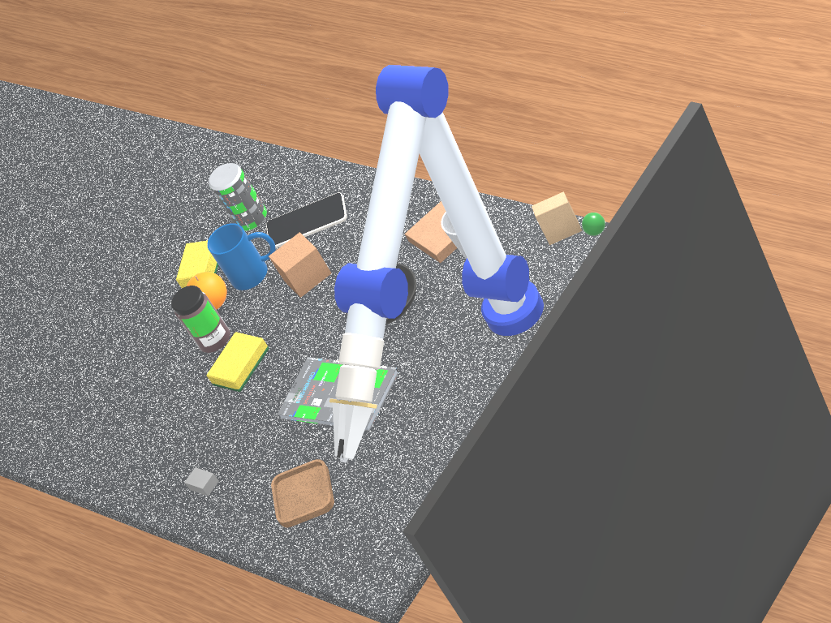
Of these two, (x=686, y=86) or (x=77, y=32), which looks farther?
(x=77, y=32)

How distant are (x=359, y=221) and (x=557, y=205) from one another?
441 mm

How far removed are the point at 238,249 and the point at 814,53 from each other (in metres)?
1.46

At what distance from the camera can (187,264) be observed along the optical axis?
4307 millimetres

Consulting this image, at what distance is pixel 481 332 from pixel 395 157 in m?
0.48

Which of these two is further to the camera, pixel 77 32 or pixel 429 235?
pixel 77 32

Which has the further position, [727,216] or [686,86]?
[686,86]

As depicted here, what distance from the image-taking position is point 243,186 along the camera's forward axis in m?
4.29

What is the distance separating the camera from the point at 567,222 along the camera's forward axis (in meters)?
4.01

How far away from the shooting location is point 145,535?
189.49 inches

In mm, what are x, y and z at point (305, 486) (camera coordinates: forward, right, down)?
(3893, -181, 288)

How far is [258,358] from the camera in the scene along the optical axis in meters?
4.12

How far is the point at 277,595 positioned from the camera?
4579mm

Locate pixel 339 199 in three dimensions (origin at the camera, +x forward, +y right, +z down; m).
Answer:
(4.309, -0.138, -0.203)

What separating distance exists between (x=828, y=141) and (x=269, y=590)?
1447 millimetres

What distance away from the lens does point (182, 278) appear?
4288 millimetres

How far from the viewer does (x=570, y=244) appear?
4026mm
